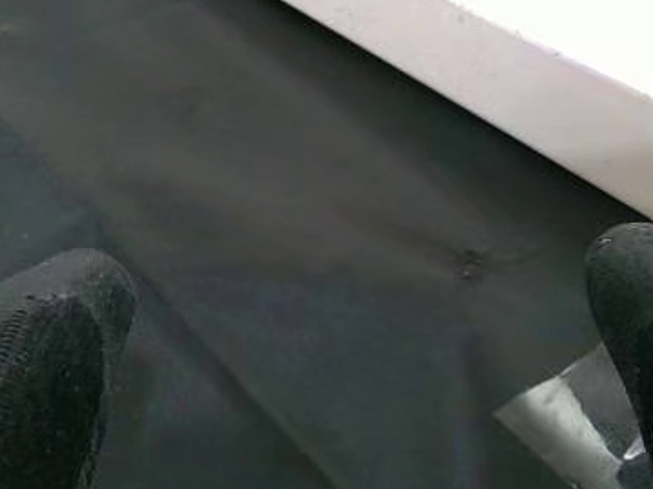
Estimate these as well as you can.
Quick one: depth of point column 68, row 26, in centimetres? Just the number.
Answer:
27.4
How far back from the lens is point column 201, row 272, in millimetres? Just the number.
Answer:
185
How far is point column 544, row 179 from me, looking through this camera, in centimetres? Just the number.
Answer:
20.5
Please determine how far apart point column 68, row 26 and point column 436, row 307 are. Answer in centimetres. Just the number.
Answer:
18.6
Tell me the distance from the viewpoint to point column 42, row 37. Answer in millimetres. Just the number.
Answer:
269
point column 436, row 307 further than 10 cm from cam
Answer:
yes
